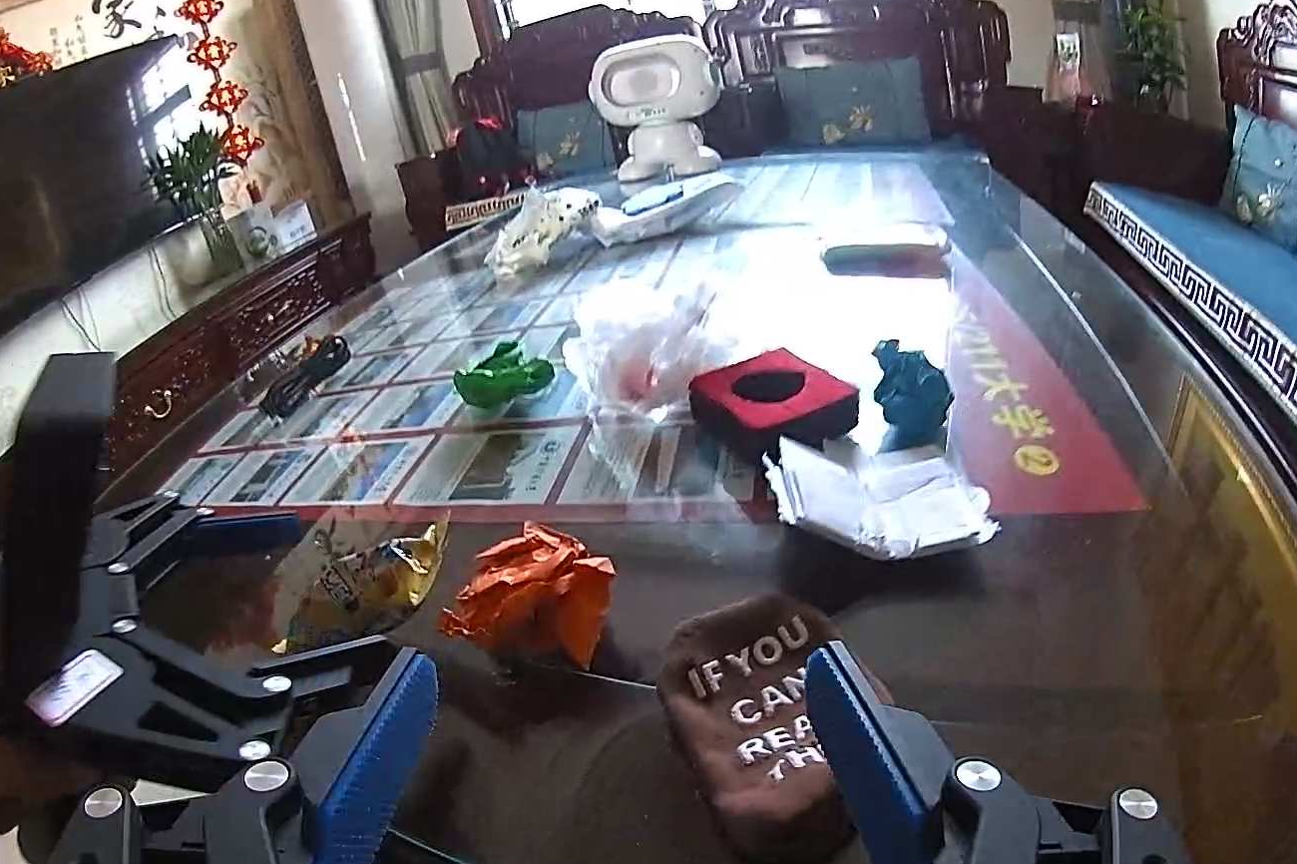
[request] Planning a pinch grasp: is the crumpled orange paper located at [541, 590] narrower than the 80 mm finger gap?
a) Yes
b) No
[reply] a
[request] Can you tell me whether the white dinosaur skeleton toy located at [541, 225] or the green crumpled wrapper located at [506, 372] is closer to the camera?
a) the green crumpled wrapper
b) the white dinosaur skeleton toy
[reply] a
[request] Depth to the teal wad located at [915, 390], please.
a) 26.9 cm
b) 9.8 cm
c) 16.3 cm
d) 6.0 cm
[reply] a
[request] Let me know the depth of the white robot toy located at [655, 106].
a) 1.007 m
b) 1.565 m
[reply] a
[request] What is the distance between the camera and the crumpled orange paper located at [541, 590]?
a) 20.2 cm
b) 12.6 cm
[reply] a
